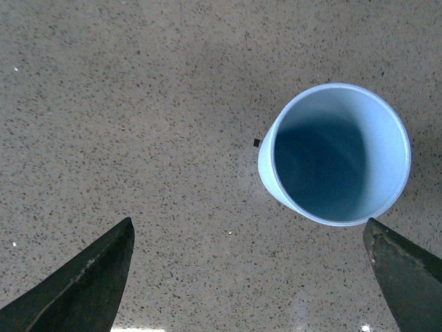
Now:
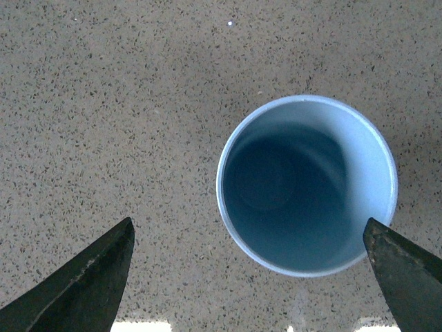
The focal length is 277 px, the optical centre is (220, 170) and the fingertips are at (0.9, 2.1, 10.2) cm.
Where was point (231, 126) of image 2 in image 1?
[259, 118]
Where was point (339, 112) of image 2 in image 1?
[366, 99]
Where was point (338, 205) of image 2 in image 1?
[354, 190]
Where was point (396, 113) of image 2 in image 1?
[402, 113]
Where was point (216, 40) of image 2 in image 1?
[248, 44]
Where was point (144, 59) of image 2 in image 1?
[185, 57]
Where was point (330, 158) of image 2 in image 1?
[351, 144]
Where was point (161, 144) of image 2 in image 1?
[197, 131]
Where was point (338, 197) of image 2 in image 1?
[355, 182]
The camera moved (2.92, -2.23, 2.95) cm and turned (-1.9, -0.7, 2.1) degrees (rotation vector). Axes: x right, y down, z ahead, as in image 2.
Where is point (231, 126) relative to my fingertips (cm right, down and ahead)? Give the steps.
In image 1: (259, 118)
Lens distortion: small
Without the rotation = (259, 118) rotated by (1.9, 0.7, -2.1) degrees = (261, 107)
Parallax in x = 261 - 231 = 30 px
Pixels from centre = 261 - 220 = 41 px
Depth = (focal length * move right - pixels from centre * move ahead) / parallax = (277 * 2.92 - 41 * 2.95) / 30 = (808.84 - 120.95) / 30 = 687.89 / 30 = 22.9 cm
Right of the camera = (x - centre x) * depth / focal length = (231 - 220) * 22.9 / 277 = 0.9 cm
Down from the camera = (y - centre y) * depth / focal length = (126 - 170) * 22.9 / 277 = -3.6 cm
From the fingertips = (right, down, depth) - fingertips = (0.9, -3.6, 22.9) - (0.9, 2.1, 10.2) = (0.0, -5.7, 12.7) cm
Is that point where the fingertips would close? no
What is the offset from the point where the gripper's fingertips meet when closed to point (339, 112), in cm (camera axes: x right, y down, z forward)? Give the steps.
In image 1: (366, 99)
Lens distortion: small
Without the rotation = (366, 99) rotated by (1.9, 0.7, -2.1) degrees = (369, 83)
Parallax in x = 369 - 339 = 30 px
Pixels from centre = 369 - 220 = 149 px
Depth = (focal length * move right - pixels from centre * move ahead) / parallax = (277 * 2.92 - 149 * 2.95) / 30 = (808.84 - 439.55) / 30 = 369.29 / 30 = 12.3 cm
Right of the camera = (x - centre x) * depth / focal length = (339 - 220) * 12.3 / 277 = 5.3 cm
Down from the camera = (y - centre y) * depth / focal length = (112 - 170) * 12.3 / 277 = -2.6 cm
From the fingertips = (right, down, depth) - fingertips = (5.3, -2.6, 12.3) - (0.9, 2.1, 10.2) = (4.4, -4.7, 2.1) cm
Is that point where the fingertips would close? no
